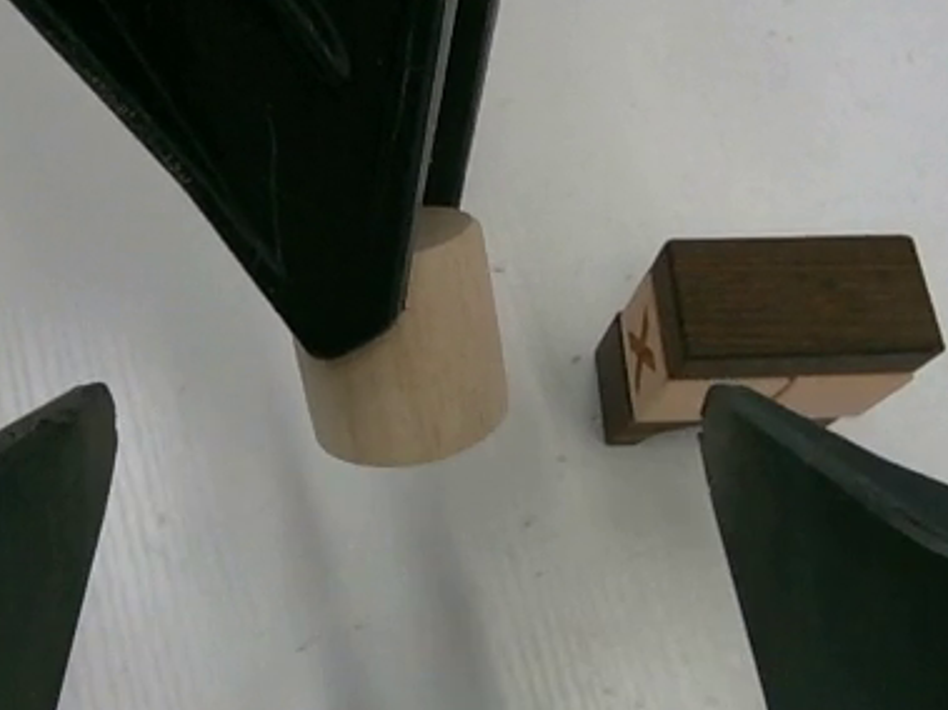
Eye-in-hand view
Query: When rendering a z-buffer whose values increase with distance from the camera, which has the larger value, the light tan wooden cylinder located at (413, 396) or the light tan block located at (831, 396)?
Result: the light tan block
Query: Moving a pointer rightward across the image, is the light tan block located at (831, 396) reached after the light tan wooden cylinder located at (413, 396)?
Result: yes
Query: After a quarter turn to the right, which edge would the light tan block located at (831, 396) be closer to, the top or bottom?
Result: bottom
